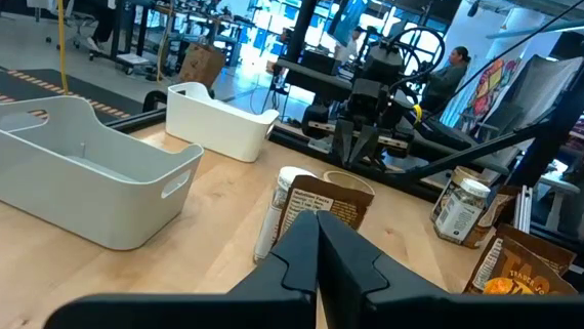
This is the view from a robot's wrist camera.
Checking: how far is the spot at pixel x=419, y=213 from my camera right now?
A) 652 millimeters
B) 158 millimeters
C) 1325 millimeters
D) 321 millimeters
A

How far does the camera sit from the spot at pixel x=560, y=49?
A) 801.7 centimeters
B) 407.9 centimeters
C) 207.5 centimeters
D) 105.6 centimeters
B

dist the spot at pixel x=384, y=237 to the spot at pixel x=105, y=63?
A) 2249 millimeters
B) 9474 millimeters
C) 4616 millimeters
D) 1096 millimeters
C

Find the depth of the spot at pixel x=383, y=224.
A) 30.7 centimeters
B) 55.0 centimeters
B

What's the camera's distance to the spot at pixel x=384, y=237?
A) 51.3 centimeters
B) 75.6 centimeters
A

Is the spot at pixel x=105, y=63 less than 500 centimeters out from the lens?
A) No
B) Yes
B

